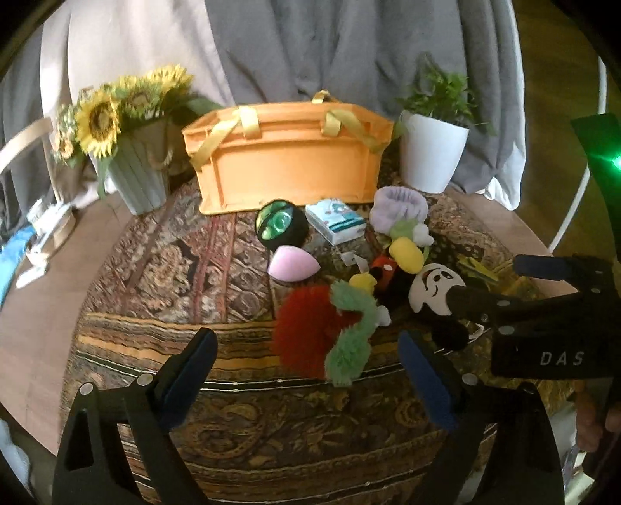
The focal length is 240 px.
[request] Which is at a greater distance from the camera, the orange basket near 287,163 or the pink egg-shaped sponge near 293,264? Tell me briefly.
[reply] It would be the orange basket.
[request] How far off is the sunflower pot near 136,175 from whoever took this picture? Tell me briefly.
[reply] About 30.8 centimeters from the camera.
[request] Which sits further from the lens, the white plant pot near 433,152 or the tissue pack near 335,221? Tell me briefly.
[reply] The white plant pot is farther.
